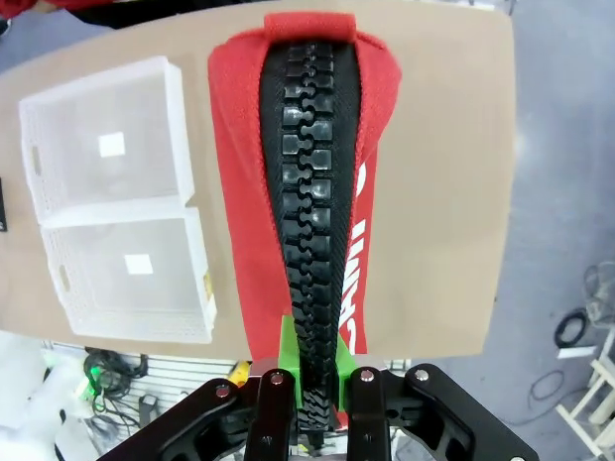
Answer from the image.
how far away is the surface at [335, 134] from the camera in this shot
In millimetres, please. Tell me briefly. Approximately 84 mm.
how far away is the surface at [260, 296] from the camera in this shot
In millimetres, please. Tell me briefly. Approximately 162 mm.
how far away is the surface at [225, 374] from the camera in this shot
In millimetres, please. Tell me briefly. Approximately 816 mm.
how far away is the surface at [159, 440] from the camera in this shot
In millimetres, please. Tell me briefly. Approximately 78 mm.
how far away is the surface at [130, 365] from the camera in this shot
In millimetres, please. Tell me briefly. Approximately 831 mm.
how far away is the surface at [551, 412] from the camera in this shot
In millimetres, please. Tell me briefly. Approximately 1816 mm.
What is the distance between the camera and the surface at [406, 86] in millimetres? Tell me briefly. 469 mm from the camera.
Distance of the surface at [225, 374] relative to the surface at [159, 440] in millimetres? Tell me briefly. Straight line: 811 mm.
